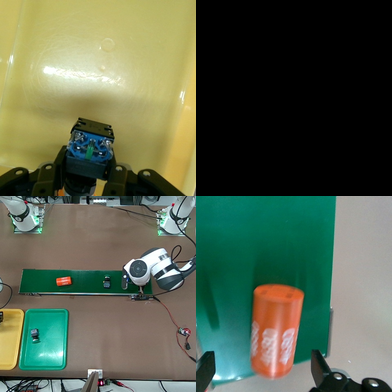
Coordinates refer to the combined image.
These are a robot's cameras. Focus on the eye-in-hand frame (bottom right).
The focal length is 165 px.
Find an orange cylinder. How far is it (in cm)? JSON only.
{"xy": [275, 332], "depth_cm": 14.1}
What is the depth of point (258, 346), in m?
0.15
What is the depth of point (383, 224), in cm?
25.3
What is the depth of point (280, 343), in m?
0.14
